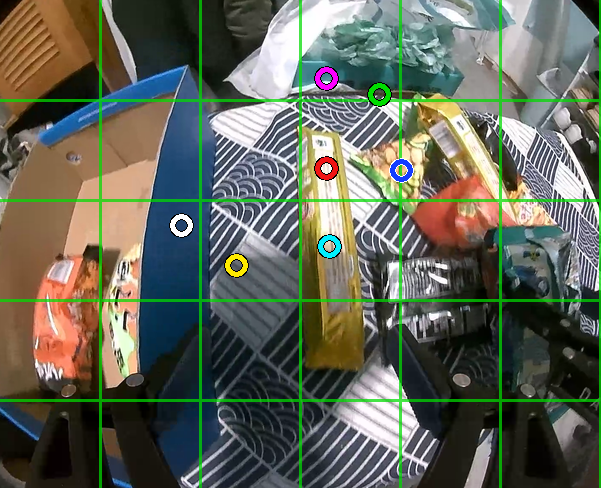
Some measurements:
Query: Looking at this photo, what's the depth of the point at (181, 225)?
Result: Approximately 16.2 cm.
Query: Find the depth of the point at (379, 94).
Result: Approximately 39.7 cm.
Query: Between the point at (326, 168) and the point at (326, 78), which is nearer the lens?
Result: The point at (326, 168).
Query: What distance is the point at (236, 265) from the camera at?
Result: Approximately 21.5 cm.
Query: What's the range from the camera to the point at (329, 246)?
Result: Approximately 17.9 cm.
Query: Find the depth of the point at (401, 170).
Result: Approximately 22.0 cm.
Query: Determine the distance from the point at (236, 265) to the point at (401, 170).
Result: Approximately 17.1 cm.
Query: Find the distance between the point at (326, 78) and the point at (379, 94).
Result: Approximately 10.5 cm.
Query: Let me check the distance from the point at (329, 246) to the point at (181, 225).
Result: Approximately 10.3 cm.
